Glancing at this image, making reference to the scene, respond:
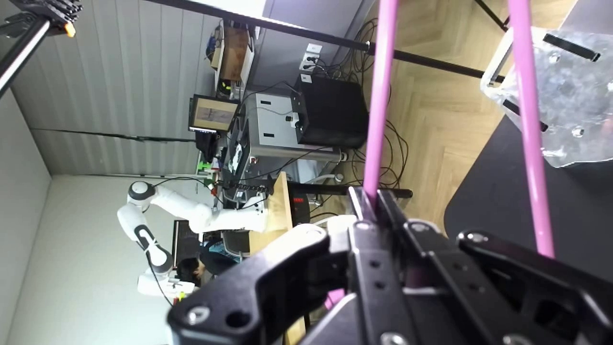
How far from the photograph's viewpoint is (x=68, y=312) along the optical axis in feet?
12.391

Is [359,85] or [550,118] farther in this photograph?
[359,85]

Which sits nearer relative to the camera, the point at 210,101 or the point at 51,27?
the point at 51,27

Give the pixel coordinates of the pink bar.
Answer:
[381,95]

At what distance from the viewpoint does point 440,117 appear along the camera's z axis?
1.851m

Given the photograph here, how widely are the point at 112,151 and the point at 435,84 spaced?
12.572ft

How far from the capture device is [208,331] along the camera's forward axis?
8.0 centimetres

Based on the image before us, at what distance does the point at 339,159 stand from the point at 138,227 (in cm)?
152.6

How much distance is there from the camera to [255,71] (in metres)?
2.906

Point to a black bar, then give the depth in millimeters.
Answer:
[287,29], 930 millimeters

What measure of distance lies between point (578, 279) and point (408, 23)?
2.404m

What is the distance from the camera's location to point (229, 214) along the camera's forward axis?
1.957 metres

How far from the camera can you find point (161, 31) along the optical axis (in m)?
2.966

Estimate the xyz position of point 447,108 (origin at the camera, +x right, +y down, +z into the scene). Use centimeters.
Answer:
(71.7, -34.1, 181.0)

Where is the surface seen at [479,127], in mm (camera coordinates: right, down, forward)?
(781, -215, 1604)

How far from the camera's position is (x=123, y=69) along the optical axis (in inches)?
127.83

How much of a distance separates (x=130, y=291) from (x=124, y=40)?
274.3 cm

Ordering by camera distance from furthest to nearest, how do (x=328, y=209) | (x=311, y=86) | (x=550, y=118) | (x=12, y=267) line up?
(x=12, y=267)
(x=328, y=209)
(x=311, y=86)
(x=550, y=118)

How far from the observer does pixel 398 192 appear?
2.033 m
